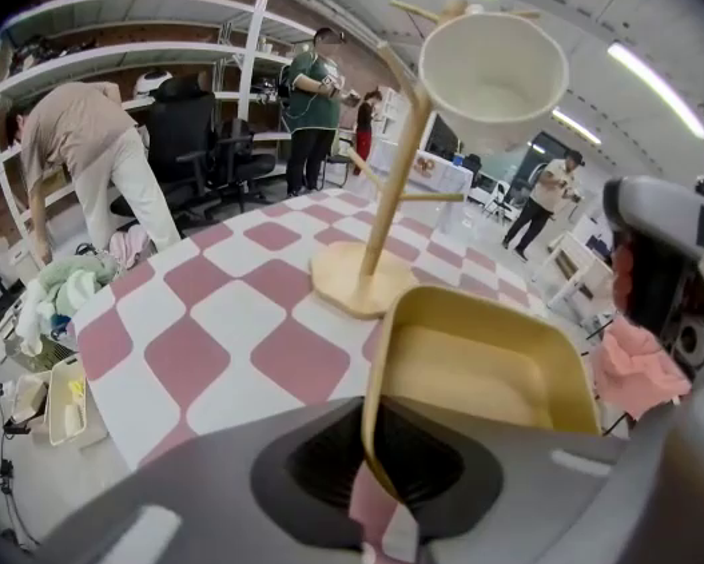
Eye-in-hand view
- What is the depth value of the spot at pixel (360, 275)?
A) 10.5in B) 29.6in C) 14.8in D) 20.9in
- A
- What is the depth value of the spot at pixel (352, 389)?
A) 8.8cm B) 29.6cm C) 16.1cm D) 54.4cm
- C
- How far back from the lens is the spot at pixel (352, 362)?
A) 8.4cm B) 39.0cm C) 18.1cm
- C
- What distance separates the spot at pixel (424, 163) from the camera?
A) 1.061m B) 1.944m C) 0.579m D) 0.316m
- A
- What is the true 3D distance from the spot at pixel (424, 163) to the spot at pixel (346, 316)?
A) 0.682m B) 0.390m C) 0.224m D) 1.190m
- D
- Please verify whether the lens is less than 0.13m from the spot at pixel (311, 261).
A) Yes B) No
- B
